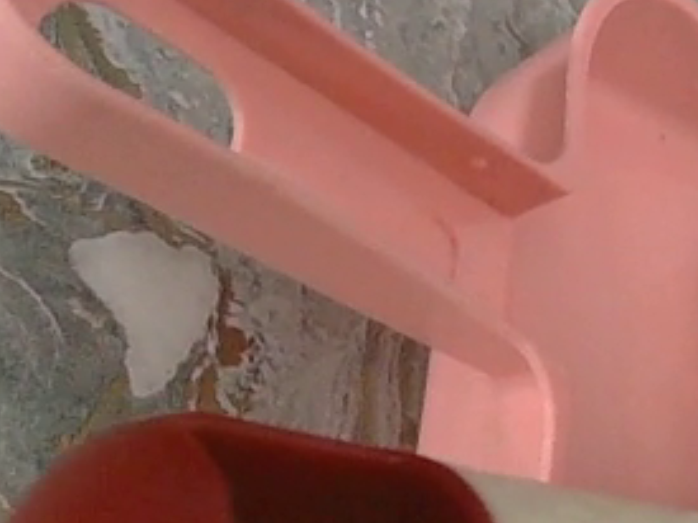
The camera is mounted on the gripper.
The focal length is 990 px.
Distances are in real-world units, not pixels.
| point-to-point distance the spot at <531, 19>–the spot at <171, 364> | 0.103 m |
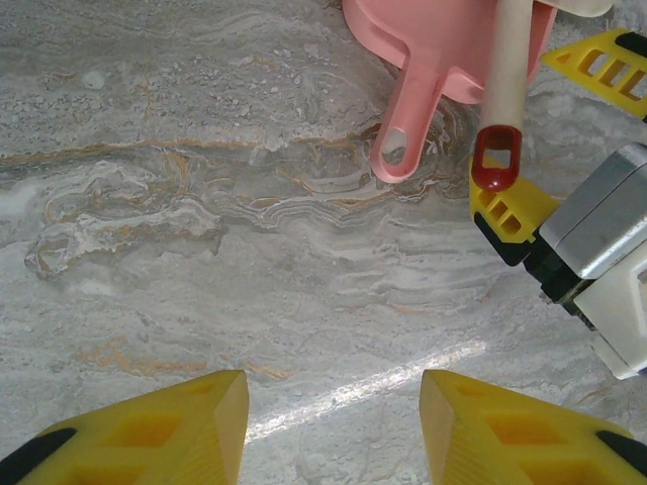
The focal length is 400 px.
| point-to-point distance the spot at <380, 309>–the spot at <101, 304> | 0.168 m |
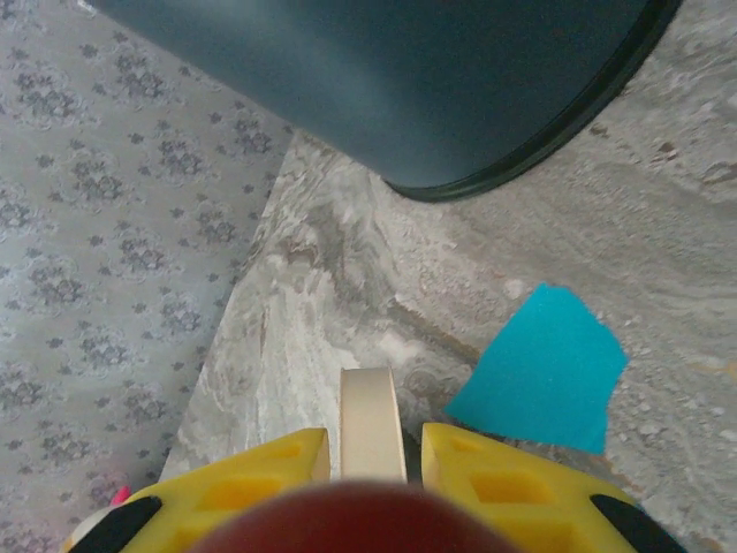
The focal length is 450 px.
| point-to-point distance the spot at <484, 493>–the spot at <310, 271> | 0.319 m |
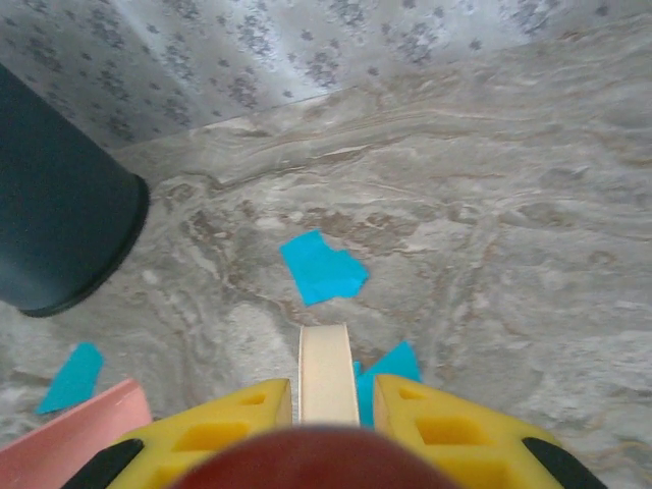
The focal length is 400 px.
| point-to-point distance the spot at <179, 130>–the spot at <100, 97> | 0.116 m |
